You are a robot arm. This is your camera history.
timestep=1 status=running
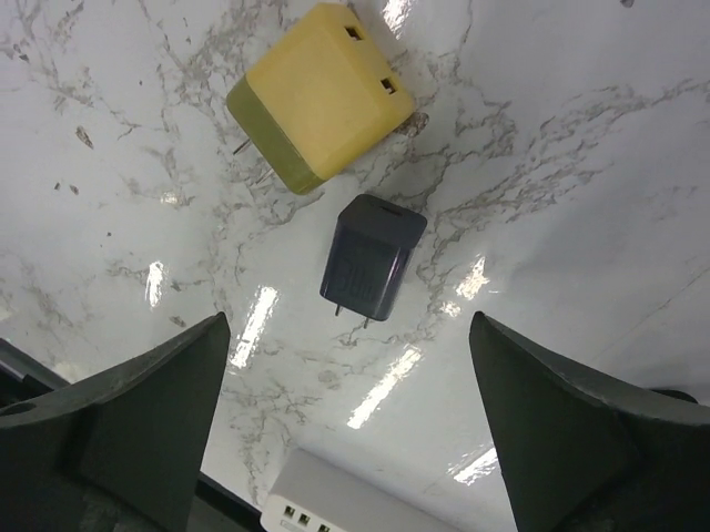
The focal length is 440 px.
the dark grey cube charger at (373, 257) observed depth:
14.4 cm
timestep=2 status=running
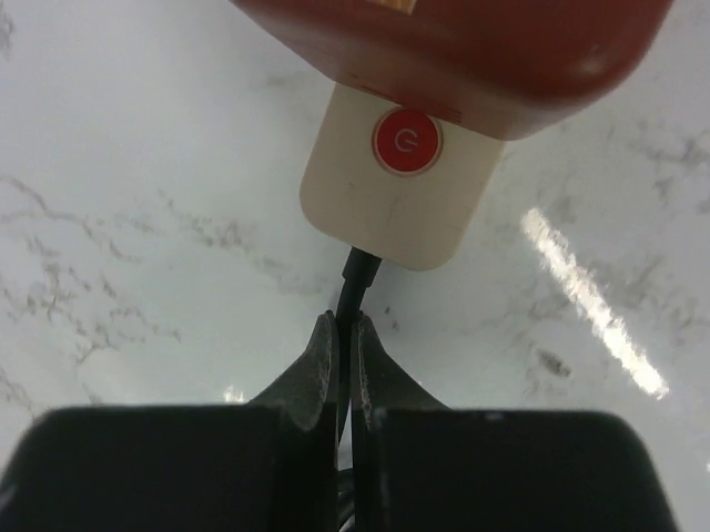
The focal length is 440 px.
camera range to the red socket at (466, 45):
5.4 cm
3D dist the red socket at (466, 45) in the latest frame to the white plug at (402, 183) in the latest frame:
6.0 cm
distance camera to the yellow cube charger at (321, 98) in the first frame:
12.6 cm
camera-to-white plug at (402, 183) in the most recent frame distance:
11.4 cm
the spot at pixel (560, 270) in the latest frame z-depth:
13.6 cm
